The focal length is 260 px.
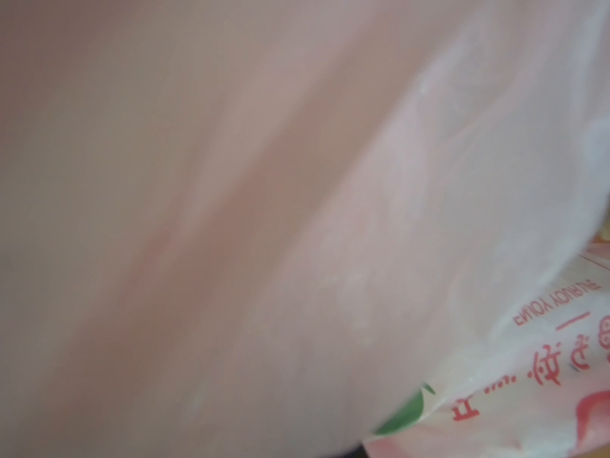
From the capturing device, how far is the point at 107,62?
94 mm

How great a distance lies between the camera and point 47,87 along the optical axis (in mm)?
89

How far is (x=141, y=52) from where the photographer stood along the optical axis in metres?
0.10

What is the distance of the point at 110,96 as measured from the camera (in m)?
0.10

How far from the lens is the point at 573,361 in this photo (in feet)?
0.31

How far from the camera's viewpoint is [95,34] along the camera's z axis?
0.09 m

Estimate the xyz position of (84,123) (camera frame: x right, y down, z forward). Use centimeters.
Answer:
(-7.7, -3.5, 9.4)

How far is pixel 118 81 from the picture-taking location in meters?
0.10

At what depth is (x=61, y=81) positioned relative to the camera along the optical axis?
3.55 inches

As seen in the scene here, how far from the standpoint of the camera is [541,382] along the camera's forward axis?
94 millimetres
